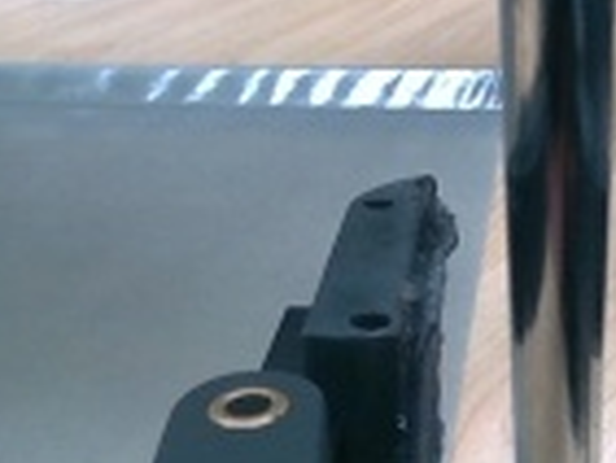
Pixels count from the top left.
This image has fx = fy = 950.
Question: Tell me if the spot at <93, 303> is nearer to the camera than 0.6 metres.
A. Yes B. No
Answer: A

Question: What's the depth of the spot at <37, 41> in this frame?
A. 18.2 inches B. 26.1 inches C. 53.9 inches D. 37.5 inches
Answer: A

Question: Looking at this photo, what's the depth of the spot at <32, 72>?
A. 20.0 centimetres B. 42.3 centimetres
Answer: B

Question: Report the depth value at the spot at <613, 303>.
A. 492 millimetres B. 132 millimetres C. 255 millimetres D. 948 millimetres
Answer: C

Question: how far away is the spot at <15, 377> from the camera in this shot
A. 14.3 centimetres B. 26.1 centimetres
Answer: B

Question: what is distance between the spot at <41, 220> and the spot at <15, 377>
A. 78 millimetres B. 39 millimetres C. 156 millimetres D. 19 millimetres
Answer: A

